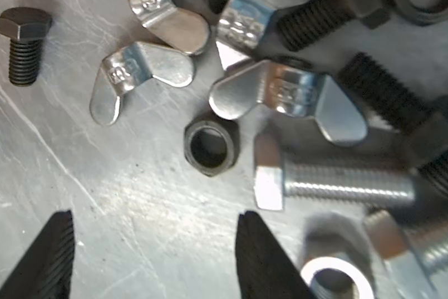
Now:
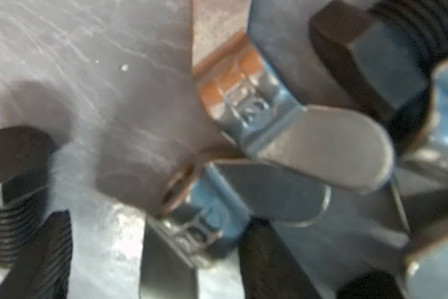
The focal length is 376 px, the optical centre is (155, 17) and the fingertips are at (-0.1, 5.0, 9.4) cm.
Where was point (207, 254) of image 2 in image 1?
[125, 87]
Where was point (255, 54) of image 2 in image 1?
out of view
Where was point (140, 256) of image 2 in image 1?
[91, 92]
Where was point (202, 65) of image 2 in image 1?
out of view
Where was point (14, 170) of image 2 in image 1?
[28, 21]
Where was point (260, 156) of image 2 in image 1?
[151, 29]
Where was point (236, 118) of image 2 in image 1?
[142, 10]
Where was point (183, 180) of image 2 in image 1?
[119, 47]
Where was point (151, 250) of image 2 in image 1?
[95, 83]
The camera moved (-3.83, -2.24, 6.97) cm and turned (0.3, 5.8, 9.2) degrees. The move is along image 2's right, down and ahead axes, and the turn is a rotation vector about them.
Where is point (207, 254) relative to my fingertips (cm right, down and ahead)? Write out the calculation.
In image 1: (125, 87)
Lens distortion: small
With the camera's turn undone = (125, 87) rotated by (-0.3, -5.8, -9.2) degrees = (98, 97)
Parallax in y = 97 - 254 = -157 px
Pixels from centre = 97 - 17 = 80 px
Depth = (focal length * move down - pixels from centre * move ahead) / parallax = (376 * (-2.24) - 80 * 6.97) / (-157) = (-842.24 - 557.6) / (-157) = -1399.84 / (-157) = 8.9 cm
Right of the camera ~ 1.3 cm
Down from the camera ~ 5.3 cm
From the fingertips = (right, down, depth) - fingertips = (1.3, 5.3, 8.9) - (-0.1, 5.0, 9.4) = (1.4, 0.3, -0.5) cm
Between the fingers? yes
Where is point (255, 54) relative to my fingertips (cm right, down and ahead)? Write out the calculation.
In image 1: out of view, so can't triangulate
Depth ~ 8.0 cm
Right of the camera = (x - centre x) * depth / focal length = (255 - 155) * 8.0 / 376 = 2.1 cm
Down from the camera = (y - centre y) * depth / focal length = (54 - 17) * 8.0 / 376 = 0.8 cm
From the fingertips = (right, down, depth) - fingertips = (2.1, 0.8, 8.0) - (-0.1, 5.0, 9.4) = (2.2, -4.2, -1.4) cm
Between the fingers? no
